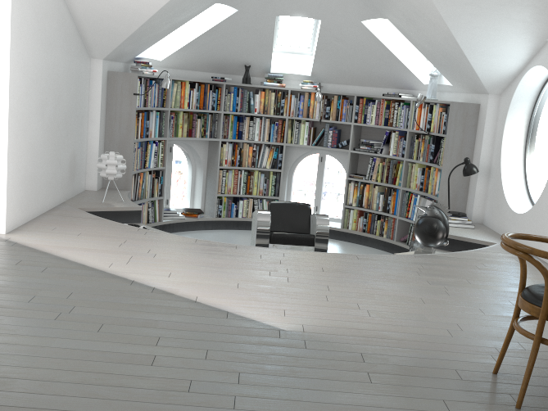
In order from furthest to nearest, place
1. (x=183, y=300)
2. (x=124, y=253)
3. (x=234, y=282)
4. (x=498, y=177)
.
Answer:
(x=498, y=177)
(x=124, y=253)
(x=234, y=282)
(x=183, y=300)

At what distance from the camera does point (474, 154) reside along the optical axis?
28.0 ft

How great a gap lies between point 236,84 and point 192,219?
1940mm

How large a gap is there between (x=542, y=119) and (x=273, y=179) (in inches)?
849

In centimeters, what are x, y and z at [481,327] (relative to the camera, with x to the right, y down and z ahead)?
(125, 74, 437)

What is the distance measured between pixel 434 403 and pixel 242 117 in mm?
7383

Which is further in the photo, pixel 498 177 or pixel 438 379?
pixel 498 177

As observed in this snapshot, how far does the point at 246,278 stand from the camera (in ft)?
16.5

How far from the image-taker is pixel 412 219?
369 inches

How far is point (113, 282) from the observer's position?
463 cm

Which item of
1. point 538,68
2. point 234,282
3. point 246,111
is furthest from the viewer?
point 246,111

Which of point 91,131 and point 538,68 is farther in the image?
point 91,131

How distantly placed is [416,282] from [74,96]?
4.14 meters

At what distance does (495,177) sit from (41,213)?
15.9 ft

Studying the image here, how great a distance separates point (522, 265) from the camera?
3.50 metres

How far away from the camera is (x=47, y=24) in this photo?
6405 mm

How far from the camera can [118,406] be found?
2881 mm

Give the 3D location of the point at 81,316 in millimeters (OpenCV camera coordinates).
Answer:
(-1045, 603, 3924)

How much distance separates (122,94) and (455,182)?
404cm

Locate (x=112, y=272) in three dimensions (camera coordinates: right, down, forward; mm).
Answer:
(-1088, 451, 4883)

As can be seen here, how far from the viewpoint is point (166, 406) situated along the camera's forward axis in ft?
9.58

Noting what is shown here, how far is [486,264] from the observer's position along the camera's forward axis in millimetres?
6188

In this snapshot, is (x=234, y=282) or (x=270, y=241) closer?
(x=234, y=282)
